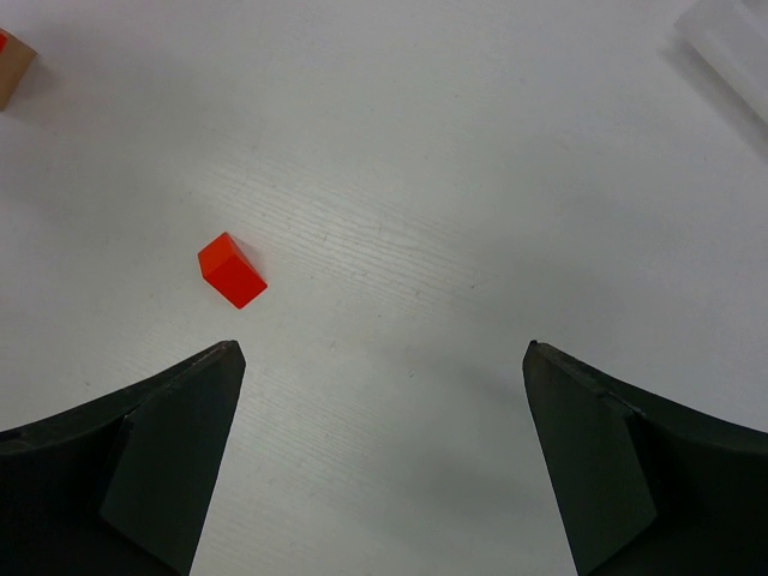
If you extend the line from the red block at (x=228, y=270) through the tan block at (x=19, y=59) beyond the tan block at (x=19, y=59), does it keep heading left or right horizontally?
[A] left
[B] right
A
If the robot must leave behind whichever item appears nearer the top of the photo, which of the red block at (x=228, y=270) or the tan block at (x=19, y=59) does it take?
[A] the red block
[B] the tan block
A
If a robot used the red block at (x=228, y=270)'s position as its estimate of where the tan block at (x=19, y=59) is, which way would that estimate be off in the image, right or left?
[A] right
[B] left
A
